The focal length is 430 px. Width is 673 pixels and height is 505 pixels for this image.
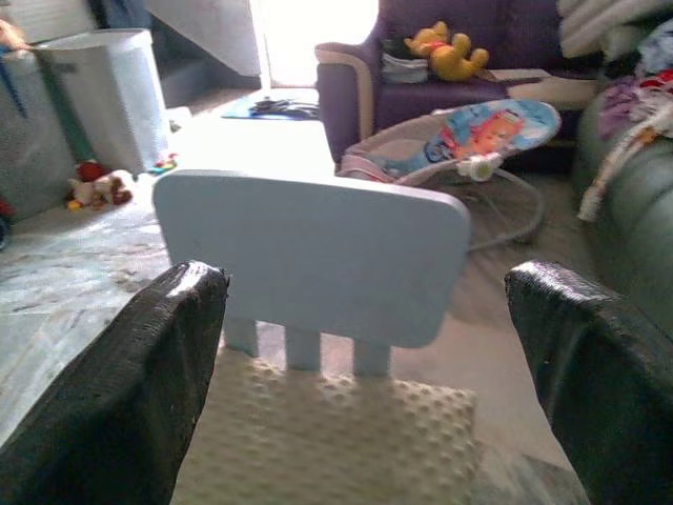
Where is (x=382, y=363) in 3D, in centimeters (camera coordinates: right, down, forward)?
(5.4, 14.7, 54.0)

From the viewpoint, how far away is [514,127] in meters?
1.378

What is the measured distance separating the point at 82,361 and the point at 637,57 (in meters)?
1.541

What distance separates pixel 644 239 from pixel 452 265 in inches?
25.70

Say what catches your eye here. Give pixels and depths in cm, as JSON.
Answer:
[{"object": "pillow", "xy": [337, 442], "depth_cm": 46.7}]

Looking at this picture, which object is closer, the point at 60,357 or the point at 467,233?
the point at 467,233

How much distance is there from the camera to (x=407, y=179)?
49.89 inches

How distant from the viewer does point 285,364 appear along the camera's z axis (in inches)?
22.18

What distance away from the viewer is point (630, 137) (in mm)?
1030

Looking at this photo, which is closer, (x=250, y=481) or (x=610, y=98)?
(x=250, y=481)

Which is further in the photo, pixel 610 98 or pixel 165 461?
pixel 610 98

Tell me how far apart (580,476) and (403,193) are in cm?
37.9

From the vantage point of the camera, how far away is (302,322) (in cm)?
54.2

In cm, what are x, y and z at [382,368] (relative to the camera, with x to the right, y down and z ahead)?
(5.5, 15.4, 54.2)

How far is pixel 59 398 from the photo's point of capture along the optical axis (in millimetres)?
58

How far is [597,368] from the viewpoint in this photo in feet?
0.234

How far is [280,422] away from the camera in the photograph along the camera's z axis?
0.490 meters
